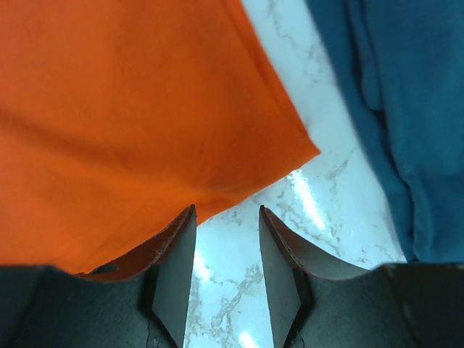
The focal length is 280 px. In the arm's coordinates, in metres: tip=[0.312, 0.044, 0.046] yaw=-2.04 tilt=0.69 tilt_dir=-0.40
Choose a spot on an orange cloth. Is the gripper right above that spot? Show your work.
Orange cloth: pixel (146, 109)
Where the gripper would land: (230, 198)
Offset right in the picture ~ -0.050 m
Offset up in the picture ~ 0.056 m
Picture right, in the arm's axes = (cos(yaw), sin(yaw)) = (cos(-2.04), sin(-2.04)) = (-0.452, -0.892)
Picture up, in the arm's axes = (-sin(yaw), cos(yaw)) = (0.892, -0.452)
Move = offset right * picture right + offset up * picture up = -0.050 * (-0.452, -0.892) + 0.056 * (0.892, -0.452) = (0.073, 0.019) m
Goal = tip + move = (0.312, 0.044) + (0.073, 0.019) = (0.385, 0.063) m
Distance to move = sqrt(0.073**2 + 0.019**2) = 0.075 m
Lined up (within 0.02 m)? 0.075 >= 0.02, so no
